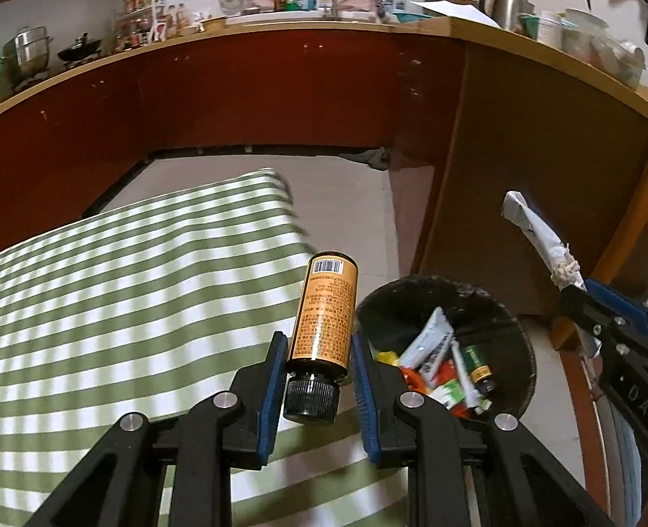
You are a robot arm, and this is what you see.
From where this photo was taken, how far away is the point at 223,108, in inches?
60.3in from the camera.
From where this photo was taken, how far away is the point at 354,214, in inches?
50.8in from the camera.
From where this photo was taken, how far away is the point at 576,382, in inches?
26.7in from the camera.
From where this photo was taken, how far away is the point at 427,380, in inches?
13.1in from the camera.
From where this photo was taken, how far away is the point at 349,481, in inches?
4.8in from the camera.
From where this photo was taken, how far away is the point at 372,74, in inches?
53.4in from the camera.
